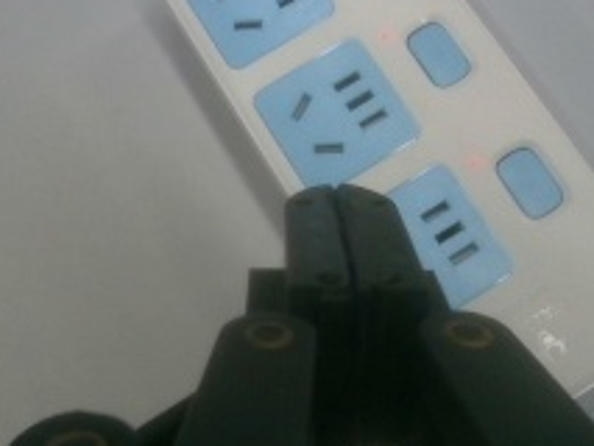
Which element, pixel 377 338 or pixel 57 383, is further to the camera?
pixel 57 383

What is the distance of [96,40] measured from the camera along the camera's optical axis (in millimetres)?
200

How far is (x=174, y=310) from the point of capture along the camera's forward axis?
187 mm

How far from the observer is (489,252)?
0.514 feet

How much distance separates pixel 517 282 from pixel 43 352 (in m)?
0.140

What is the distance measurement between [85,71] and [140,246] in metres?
0.063

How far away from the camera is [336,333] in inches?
3.30

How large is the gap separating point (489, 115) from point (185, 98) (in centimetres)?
9.5

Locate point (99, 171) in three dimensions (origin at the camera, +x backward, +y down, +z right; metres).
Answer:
(-0.194, -0.017, -0.064)

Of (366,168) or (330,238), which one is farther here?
(366,168)

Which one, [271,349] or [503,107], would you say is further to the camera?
[503,107]

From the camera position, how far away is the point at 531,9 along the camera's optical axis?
0.643 ft

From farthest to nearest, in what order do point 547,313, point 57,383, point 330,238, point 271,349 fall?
1. point 57,383
2. point 547,313
3. point 330,238
4. point 271,349

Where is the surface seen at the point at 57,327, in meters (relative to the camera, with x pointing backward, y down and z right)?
(-0.188, 0.032, -0.075)

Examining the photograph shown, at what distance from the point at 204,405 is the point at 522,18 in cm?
17.9

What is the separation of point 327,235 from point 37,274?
128 mm

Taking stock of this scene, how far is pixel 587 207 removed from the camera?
158mm

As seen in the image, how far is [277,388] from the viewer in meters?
0.065

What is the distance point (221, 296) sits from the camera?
0.187 metres

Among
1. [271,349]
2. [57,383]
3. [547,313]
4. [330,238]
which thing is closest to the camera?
[271,349]

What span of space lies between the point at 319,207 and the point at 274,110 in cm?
5.8

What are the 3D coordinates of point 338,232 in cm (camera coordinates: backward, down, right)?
(-10.1, 0.2, 0.7)

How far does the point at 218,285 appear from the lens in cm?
18.8
